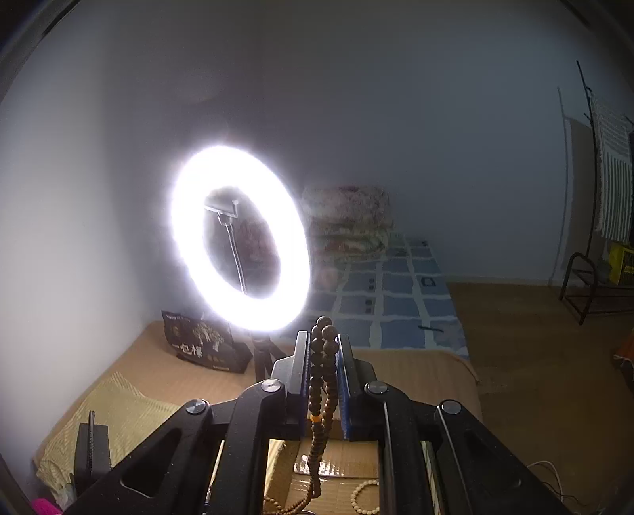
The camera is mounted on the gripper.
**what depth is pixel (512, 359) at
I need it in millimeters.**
813

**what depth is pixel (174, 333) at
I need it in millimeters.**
550

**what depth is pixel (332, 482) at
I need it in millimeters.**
282

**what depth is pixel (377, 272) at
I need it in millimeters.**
1038

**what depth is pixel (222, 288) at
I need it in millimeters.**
383

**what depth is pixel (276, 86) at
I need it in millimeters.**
1279

